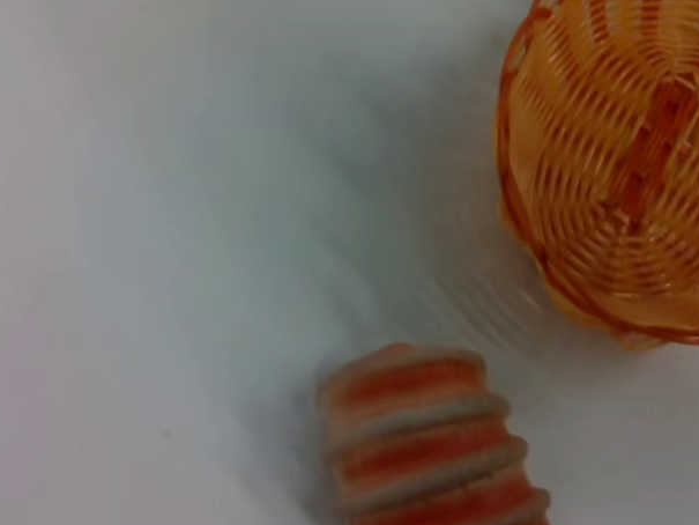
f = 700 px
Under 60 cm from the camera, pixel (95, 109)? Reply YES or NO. YES.
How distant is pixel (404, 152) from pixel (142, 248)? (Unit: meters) About 0.106 m.
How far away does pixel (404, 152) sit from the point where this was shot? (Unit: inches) About 10.9 in.
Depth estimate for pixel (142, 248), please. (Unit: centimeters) About 24.4 cm.
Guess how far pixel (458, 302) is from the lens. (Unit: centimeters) About 25.5 cm.
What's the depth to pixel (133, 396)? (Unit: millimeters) About 224 mm.
